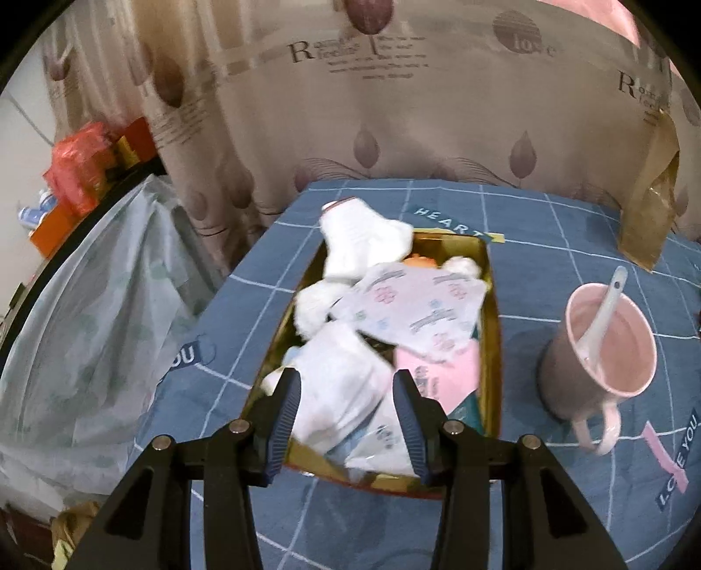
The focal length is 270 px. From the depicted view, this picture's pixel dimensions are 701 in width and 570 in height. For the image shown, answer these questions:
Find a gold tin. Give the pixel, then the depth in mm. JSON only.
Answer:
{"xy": [493, 333], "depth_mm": 179}

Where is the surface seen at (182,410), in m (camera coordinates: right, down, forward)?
(-0.175, 0.116, 0.233)

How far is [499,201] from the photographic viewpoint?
358 mm

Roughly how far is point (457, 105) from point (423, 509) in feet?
1.645

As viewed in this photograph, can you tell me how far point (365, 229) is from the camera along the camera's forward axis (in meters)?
0.250

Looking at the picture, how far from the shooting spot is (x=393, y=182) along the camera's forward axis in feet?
1.472

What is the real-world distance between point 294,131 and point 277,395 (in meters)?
0.504

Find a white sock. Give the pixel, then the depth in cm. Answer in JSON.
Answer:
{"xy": [359, 241], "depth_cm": 24.7}

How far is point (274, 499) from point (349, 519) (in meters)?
0.064

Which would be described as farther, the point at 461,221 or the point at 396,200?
the point at 396,200

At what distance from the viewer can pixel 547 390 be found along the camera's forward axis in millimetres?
164

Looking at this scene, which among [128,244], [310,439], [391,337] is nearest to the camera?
[310,439]

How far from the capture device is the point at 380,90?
32.9 cm

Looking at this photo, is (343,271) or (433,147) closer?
(343,271)

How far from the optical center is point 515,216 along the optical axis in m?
0.328

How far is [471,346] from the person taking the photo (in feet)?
0.553

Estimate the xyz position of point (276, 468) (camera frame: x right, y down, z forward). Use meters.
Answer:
(-0.022, 0.052, 0.070)

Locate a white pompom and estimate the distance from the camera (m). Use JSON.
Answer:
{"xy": [460, 265], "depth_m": 0.237}

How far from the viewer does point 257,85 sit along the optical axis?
1.144 feet

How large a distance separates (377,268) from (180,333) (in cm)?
59.5

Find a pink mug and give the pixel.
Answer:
(605, 347)
